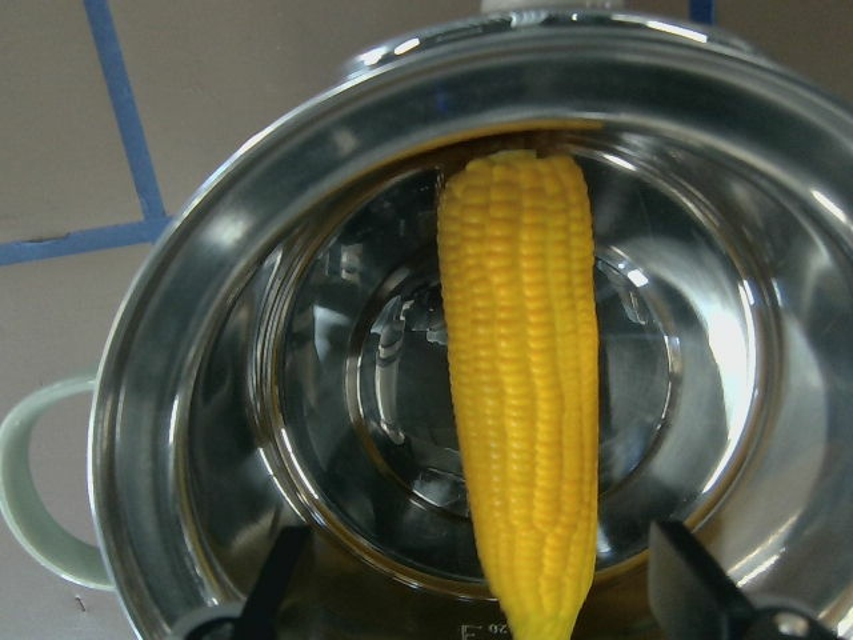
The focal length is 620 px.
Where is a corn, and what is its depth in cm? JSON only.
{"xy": [513, 212], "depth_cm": 17.4}
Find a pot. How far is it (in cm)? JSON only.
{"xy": [271, 387], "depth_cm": 22.1}
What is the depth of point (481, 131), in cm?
14.3
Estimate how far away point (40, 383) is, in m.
0.30
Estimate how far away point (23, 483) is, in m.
0.18
